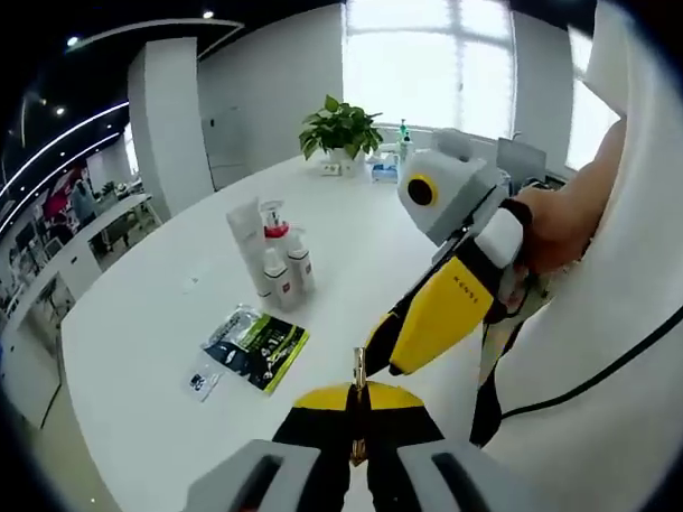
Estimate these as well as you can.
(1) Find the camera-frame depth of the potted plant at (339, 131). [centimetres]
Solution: The camera sees the potted plant at (339, 131) at a depth of 91.3 centimetres.
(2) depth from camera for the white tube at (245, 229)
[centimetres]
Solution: The white tube at (245, 229) sits 31.2 centimetres from the camera.
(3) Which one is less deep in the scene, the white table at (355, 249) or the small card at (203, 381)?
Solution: Of the white table at (355, 249) and the small card at (203, 381), the shallower in depth is the small card.
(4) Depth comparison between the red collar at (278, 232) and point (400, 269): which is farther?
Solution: Looking at the red collar at (278, 232) and point (400, 269), the one further back is point (400, 269).
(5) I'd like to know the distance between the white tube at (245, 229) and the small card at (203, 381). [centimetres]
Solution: Taking depth into account, the white tube at (245, 229) and the small card at (203, 381) are 23.5 centimetres apart.
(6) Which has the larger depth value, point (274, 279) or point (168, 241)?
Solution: As for point (274, 279) and point (168, 241), the farther away is point (168, 241).
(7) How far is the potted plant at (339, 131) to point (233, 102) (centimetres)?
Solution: A string stretched from the potted plant at (339, 131) to point (233, 102) would measure 259.0 centimetres.
